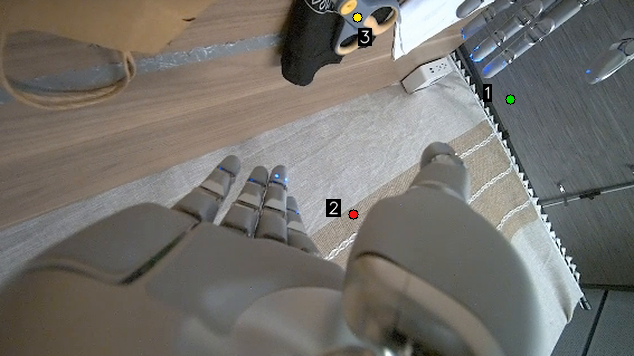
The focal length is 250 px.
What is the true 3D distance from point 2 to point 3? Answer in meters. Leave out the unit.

0.370

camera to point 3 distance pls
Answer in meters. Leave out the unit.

0.257

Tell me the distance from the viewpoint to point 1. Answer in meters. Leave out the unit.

1.637

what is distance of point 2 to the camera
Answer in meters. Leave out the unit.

0.547

